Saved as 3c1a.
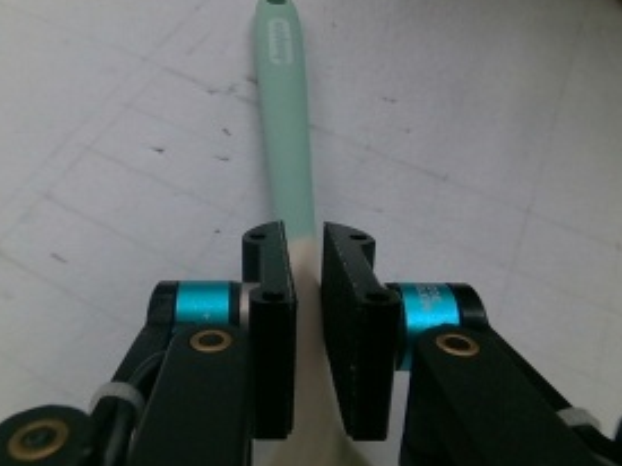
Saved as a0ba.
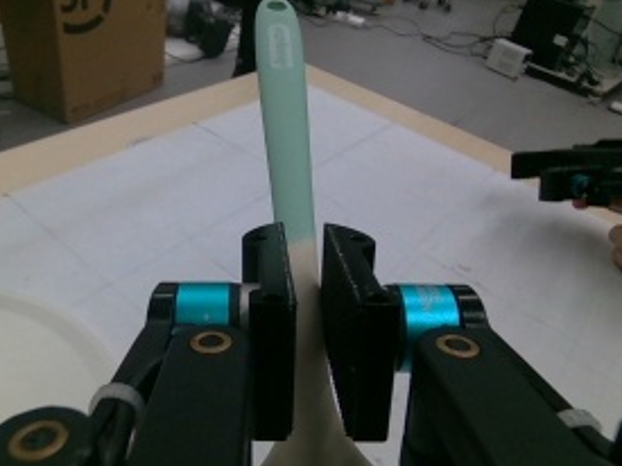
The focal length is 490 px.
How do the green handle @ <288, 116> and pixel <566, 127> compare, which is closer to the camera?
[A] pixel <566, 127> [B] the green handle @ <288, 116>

[B] the green handle @ <288, 116>

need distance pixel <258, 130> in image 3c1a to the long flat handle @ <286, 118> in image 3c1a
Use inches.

0.6 inches.

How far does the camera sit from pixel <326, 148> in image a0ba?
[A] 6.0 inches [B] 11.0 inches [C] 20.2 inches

[C] 20.2 inches

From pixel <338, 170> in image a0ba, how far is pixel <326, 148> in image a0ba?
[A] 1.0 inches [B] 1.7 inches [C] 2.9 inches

[B] 1.7 inches

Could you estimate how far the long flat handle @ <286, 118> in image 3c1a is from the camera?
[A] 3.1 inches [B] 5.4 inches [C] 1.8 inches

[B] 5.4 inches

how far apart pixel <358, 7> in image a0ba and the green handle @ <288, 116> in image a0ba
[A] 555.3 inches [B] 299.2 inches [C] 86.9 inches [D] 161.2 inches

[D] 161.2 inches

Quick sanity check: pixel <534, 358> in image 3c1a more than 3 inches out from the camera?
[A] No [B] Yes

[B] Yes

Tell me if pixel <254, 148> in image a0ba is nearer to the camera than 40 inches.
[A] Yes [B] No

[A] Yes

